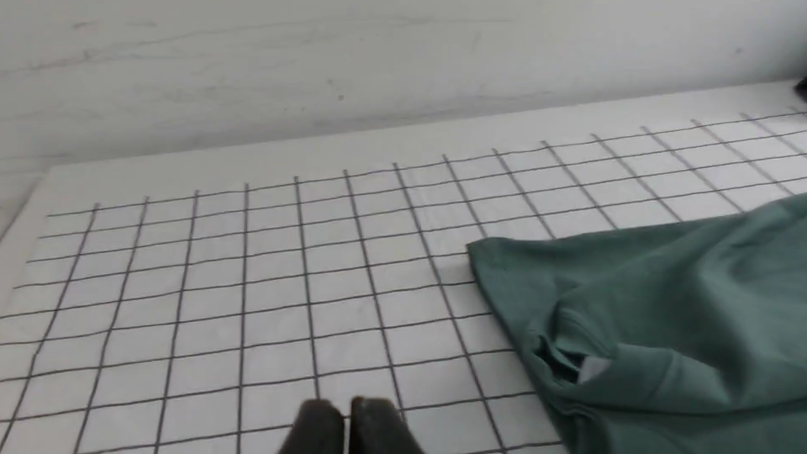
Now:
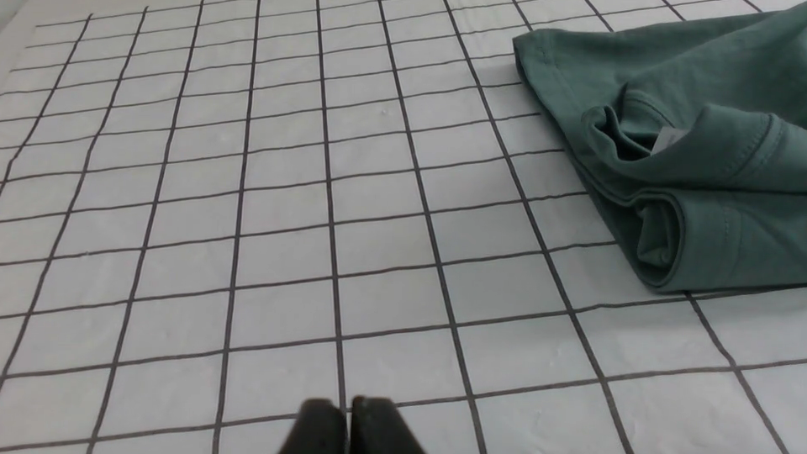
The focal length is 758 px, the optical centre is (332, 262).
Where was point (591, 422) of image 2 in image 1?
out of view
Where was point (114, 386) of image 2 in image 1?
out of view
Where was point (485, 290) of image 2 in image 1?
out of view
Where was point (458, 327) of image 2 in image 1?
out of view
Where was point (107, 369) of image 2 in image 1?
out of view
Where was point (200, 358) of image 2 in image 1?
out of view
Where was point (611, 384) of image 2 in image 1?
out of view
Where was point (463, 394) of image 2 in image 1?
out of view
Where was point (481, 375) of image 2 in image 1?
out of view
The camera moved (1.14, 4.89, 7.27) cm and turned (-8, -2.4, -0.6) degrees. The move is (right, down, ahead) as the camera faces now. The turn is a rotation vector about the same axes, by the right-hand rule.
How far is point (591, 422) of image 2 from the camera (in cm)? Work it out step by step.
In image 1: out of view, so can't triangulate
Depth: about 27.4 cm
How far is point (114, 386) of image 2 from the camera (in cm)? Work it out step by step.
In image 1: out of view, so can't triangulate
Depth: about 30.9 cm
